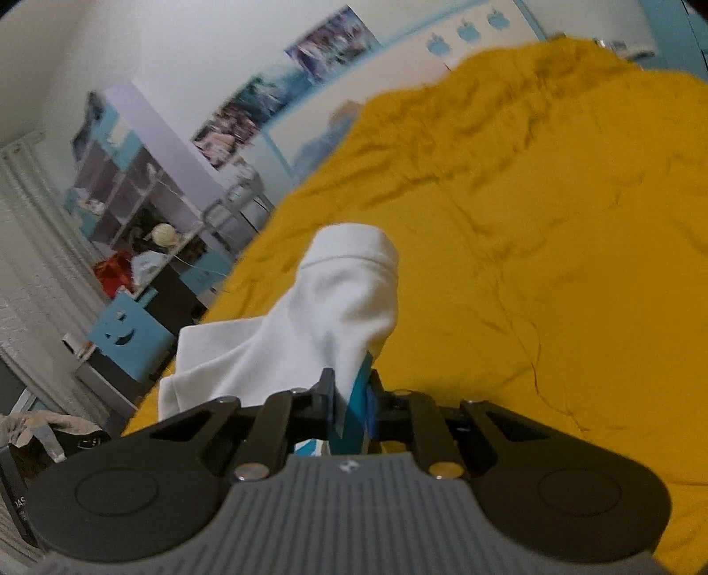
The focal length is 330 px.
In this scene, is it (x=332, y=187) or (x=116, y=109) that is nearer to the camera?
(x=332, y=187)

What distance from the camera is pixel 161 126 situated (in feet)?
5.610

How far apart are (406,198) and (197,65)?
1742 mm

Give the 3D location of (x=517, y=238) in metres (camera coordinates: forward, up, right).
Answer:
(0.372, 0.075, 0.210)

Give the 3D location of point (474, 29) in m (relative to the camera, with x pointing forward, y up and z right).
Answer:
(1.090, 1.265, 0.588)

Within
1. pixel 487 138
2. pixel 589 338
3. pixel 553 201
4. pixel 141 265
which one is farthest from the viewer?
pixel 141 265

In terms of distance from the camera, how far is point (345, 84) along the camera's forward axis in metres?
1.440

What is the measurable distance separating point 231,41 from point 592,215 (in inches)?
77.67

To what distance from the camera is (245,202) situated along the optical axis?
1.691 m

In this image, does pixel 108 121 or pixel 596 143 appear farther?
pixel 108 121

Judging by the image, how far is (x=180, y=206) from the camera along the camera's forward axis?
1934 mm

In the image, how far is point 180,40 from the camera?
1.349 m

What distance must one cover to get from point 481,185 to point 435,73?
3.803 ft

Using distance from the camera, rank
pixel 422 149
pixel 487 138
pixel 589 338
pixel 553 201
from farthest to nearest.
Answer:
pixel 422 149 → pixel 487 138 → pixel 553 201 → pixel 589 338

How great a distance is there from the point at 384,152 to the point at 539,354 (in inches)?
38.60

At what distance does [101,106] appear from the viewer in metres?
1.538

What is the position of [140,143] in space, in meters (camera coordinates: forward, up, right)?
(1.563, 0.944, -1.275)

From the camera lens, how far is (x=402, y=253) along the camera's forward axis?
0.538 metres

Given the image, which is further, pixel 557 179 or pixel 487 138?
pixel 487 138

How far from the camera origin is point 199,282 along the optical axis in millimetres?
1991

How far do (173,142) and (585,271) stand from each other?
2289 millimetres

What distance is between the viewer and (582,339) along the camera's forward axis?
22.2cm

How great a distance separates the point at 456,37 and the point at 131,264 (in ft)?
8.425
